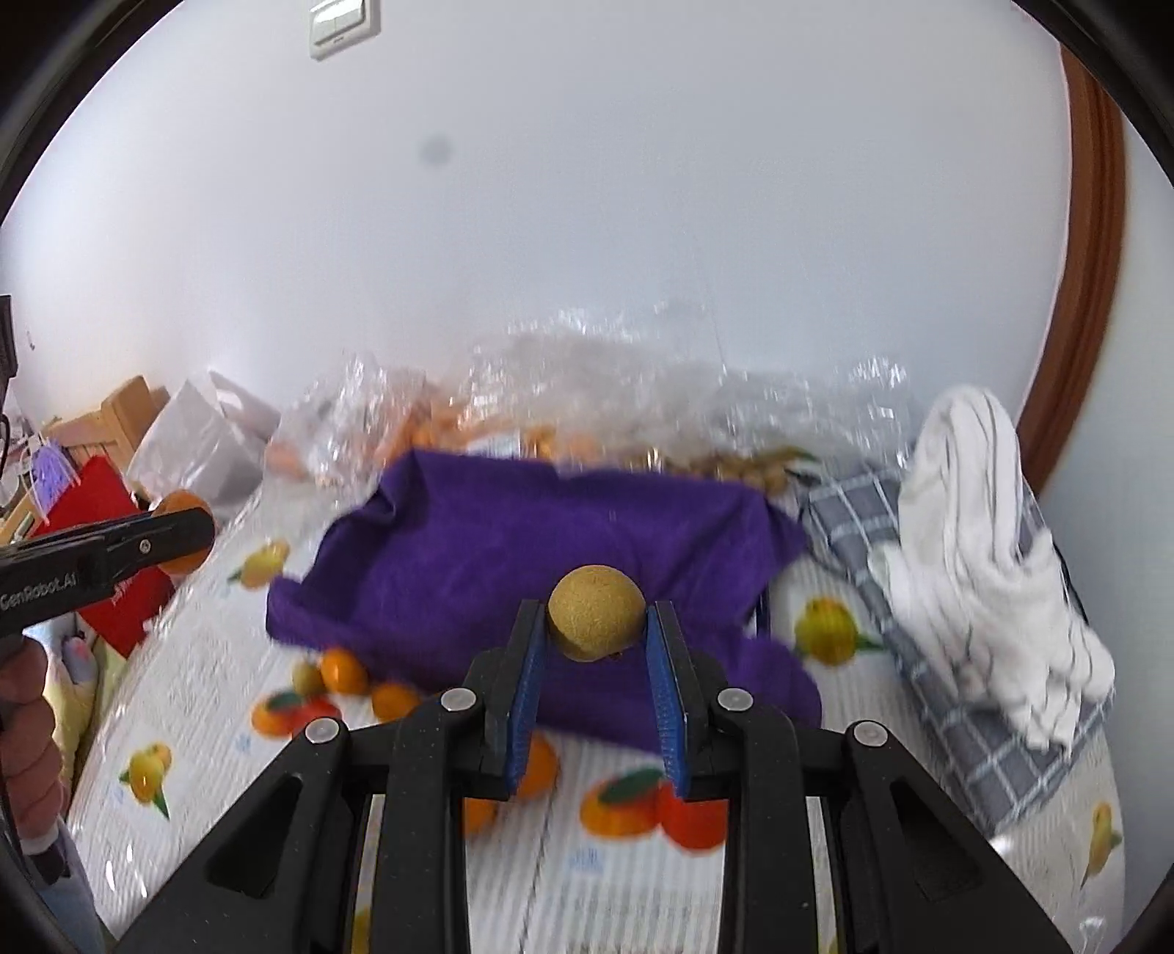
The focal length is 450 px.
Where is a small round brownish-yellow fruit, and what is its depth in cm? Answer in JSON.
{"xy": [596, 607], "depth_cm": 11.4}
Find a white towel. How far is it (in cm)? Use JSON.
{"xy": [972, 568], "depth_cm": 22.1}
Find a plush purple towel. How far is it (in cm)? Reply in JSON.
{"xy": [422, 577], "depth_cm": 33.4}
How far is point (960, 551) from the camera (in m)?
0.23
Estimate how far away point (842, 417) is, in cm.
31.4
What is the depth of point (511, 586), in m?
0.33
